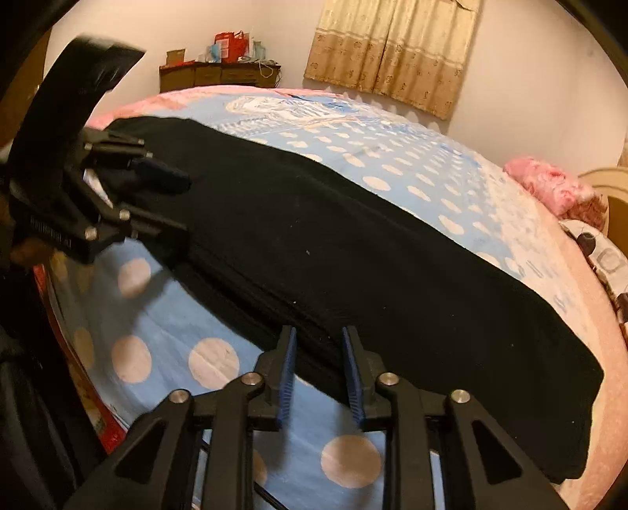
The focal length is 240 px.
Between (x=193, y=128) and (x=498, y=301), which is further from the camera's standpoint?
(x=193, y=128)

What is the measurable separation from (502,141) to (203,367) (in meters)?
2.45

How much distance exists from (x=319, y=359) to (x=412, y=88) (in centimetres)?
233.4

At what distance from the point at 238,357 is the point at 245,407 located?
61 mm

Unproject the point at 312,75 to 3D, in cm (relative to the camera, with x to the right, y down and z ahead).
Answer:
(-4.5, -196.4, 184.3)

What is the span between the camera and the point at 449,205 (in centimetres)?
25.7

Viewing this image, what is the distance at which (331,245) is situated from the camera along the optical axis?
155mm

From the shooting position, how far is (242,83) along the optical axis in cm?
173.7

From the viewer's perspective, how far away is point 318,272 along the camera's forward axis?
0.466 feet

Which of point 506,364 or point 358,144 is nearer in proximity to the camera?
point 506,364

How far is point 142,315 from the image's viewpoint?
12.1cm

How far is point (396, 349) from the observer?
11.9 centimetres

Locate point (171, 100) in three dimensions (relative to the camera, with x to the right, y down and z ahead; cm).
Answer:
(-41.2, -48.2, 46.2)

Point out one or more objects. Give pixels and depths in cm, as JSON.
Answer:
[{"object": "brown cabinet", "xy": [220, 76], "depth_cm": 147.0}]

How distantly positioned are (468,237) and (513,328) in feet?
0.36

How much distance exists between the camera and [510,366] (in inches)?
4.44

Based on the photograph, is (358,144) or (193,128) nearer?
(193,128)

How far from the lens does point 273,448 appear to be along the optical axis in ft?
0.30
